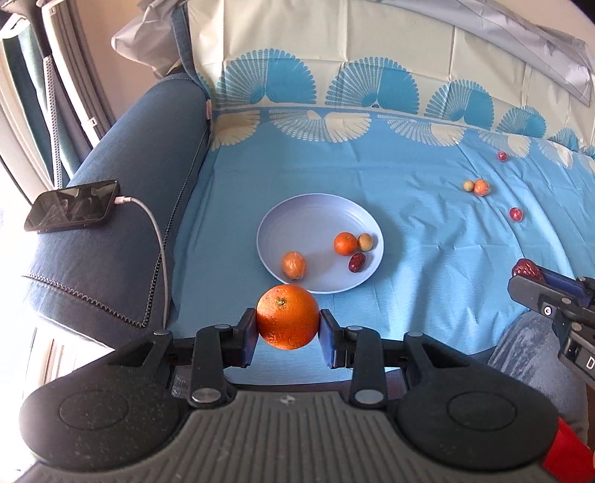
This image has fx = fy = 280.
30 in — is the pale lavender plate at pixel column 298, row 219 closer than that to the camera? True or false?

true

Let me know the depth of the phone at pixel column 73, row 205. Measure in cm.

Estimated at 28.4 cm.

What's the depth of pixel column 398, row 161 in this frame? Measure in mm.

About 571 mm from the camera.

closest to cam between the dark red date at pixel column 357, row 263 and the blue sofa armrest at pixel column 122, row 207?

The blue sofa armrest, I think.

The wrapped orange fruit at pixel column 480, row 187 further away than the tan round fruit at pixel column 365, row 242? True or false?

true

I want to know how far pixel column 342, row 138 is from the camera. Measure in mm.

Approximately 626 mm.

